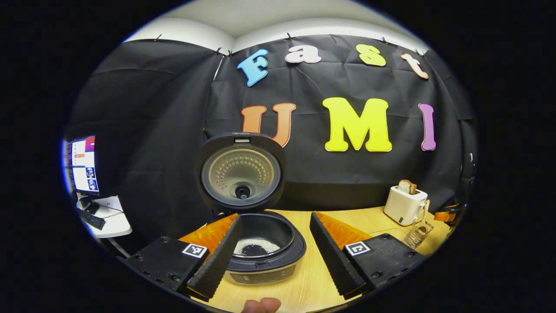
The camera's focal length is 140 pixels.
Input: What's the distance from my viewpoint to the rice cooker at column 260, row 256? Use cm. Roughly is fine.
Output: 18 cm.
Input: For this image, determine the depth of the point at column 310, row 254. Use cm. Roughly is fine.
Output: 32 cm.
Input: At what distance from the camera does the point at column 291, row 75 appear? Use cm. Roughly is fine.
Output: Around 68 cm.
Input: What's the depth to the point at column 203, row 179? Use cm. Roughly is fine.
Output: Maybe 29 cm.
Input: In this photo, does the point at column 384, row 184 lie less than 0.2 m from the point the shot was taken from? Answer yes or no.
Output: No.
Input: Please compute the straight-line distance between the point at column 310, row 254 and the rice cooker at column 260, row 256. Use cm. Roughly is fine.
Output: My estimate is 24 cm.
